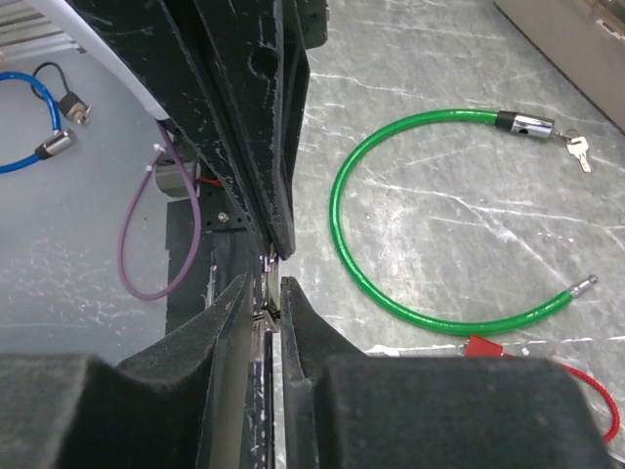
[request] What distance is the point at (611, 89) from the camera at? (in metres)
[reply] 0.462
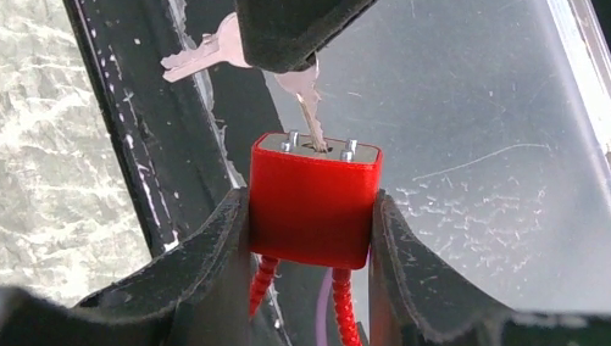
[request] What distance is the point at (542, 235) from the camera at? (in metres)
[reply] 0.539
